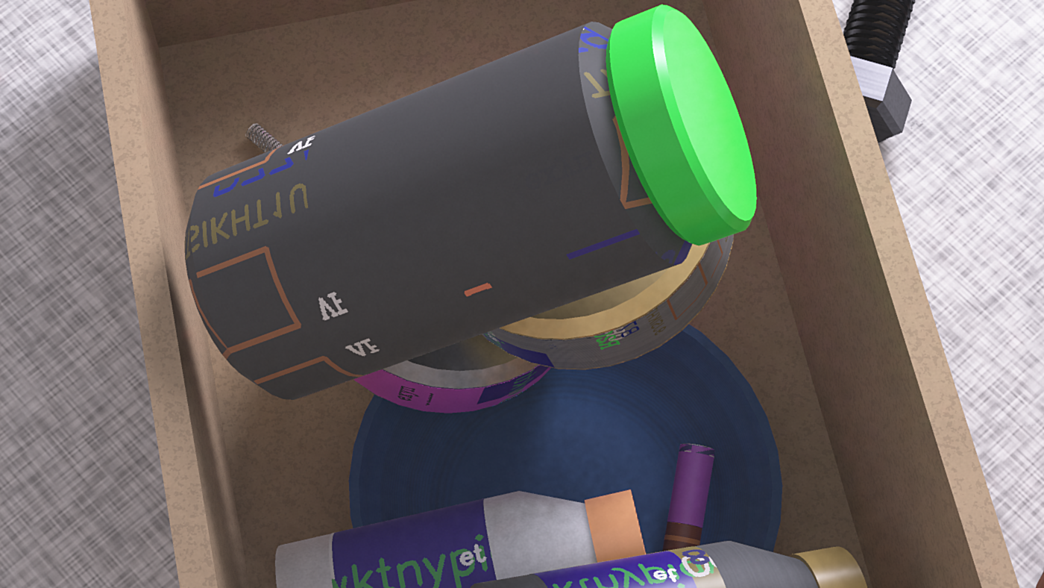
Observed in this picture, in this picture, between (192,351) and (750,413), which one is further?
(750,413)

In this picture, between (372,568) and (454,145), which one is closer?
(454,145)

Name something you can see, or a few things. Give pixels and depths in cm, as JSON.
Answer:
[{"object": "jar", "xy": [470, 204], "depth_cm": 52.0}]

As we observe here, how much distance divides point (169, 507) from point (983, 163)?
0.310 metres

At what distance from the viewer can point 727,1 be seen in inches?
27.46

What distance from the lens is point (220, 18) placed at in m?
0.723

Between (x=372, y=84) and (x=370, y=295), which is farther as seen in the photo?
(x=372, y=84)

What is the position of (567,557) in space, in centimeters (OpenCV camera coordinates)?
(1.2, 7.1, 58.7)

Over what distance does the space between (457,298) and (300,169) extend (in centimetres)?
5.2

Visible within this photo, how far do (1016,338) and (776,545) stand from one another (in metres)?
0.105

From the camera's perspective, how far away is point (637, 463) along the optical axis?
26.22 inches

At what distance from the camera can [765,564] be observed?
569 mm

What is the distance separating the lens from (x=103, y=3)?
1.975ft

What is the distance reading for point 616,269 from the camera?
20.76 inches

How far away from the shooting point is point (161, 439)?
0.549 metres

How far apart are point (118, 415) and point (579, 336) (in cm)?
17.5

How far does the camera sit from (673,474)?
0.664m

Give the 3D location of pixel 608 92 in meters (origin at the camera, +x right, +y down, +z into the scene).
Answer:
(0.020, -0.047, 0.514)
